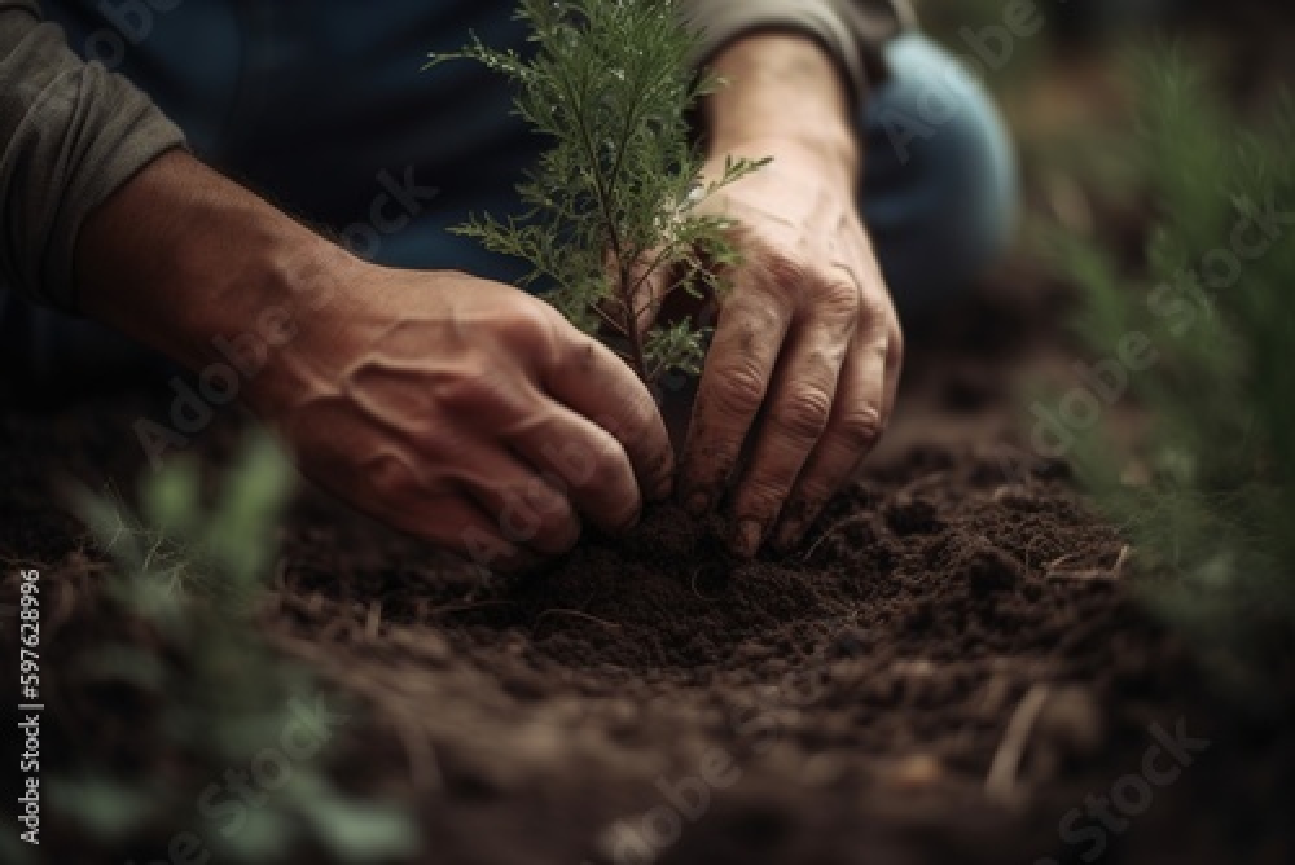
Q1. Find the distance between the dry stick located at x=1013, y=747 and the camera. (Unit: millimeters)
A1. Around 619 mm

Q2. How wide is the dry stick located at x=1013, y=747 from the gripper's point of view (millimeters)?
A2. Around 7 mm

